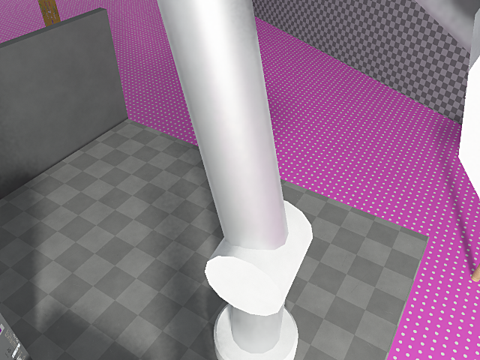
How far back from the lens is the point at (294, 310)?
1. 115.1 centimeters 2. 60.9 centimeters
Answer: 2. 60.9 centimeters
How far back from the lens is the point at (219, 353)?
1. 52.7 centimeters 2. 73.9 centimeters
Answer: 1. 52.7 centimeters
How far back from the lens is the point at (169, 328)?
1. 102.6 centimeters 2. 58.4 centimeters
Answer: 2. 58.4 centimeters
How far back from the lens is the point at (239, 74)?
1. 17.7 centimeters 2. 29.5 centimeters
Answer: 2. 29.5 centimeters
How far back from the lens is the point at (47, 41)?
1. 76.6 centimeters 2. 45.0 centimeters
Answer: 1. 76.6 centimeters
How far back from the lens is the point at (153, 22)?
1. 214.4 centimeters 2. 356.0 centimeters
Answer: 2. 356.0 centimeters
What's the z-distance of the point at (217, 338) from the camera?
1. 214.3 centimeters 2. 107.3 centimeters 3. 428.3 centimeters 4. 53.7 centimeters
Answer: 4. 53.7 centimeters
